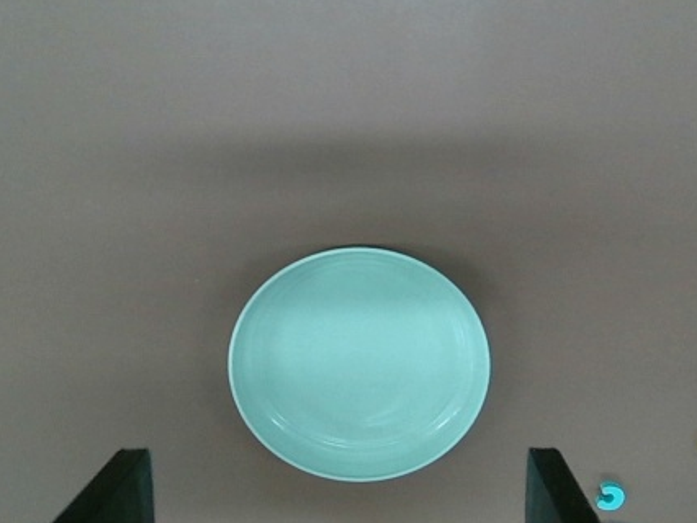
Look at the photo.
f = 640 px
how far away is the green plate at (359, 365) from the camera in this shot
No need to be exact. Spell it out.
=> five hundred nine millimetres
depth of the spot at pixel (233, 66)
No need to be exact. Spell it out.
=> four hundred thirty-nine millimetres
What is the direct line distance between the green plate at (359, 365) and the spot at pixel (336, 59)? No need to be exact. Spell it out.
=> two hundred thirty-five millimetres
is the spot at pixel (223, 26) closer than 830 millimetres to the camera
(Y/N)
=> Y
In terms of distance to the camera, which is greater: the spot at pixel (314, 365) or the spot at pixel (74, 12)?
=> the spot at pixel (314, 365)
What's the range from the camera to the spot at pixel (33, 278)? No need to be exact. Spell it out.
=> four hundred ninety-eight millimetres
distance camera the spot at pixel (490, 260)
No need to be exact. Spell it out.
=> four hundred eighty millimetres
